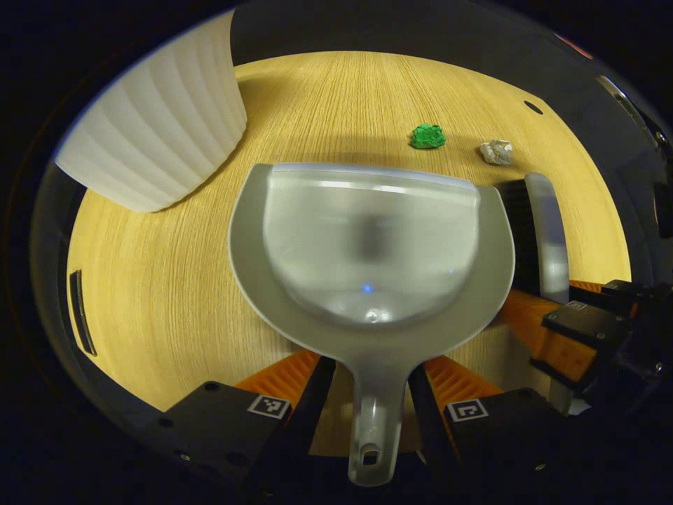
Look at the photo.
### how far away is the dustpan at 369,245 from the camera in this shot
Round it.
16 cm

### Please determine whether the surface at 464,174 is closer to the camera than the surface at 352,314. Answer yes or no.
No

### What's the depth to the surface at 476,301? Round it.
13 cm

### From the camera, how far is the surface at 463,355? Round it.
15 cm

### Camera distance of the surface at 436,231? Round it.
16 cm

